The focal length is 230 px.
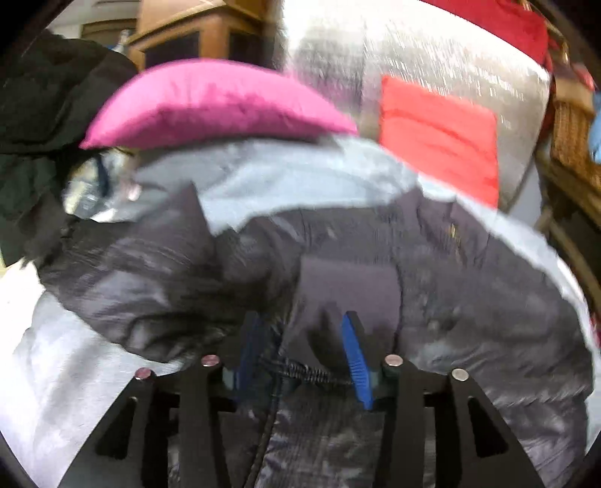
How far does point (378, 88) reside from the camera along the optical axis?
557mm

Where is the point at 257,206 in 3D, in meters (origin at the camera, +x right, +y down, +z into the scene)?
(-0.054, -0.066, 0.286)

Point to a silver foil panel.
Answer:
[431, 52]

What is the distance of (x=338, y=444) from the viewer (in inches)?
3.87

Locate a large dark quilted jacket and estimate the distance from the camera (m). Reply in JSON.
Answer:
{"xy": [469, 300], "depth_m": 0.157}

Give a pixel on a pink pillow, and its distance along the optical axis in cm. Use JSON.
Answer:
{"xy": [210, 105], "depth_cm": 24.4}

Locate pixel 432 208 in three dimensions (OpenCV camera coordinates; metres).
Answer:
(0.192, -0.072, 0.288)

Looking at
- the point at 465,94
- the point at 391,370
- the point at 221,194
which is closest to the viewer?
the point at 391,370

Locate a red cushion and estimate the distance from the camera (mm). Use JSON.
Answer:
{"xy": [435, 135], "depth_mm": 471}

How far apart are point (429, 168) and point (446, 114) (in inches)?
8.53

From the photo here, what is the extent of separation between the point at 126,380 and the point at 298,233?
0.651ft

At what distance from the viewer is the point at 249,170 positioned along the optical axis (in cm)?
32.1

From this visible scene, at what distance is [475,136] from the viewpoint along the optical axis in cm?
44.6

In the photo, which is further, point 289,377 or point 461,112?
point 461,112

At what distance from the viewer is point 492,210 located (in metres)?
0.397

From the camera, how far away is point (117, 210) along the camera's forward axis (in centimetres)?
29.0

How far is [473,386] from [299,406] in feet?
0.316

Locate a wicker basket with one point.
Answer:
(574, 138)

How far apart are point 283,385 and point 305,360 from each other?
0.068ft

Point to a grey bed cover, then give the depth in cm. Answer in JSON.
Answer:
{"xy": [285, 180], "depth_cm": 31.9}

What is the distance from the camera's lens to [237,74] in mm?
244

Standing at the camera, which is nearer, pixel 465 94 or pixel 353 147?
pixel 353 147

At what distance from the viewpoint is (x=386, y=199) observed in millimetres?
333
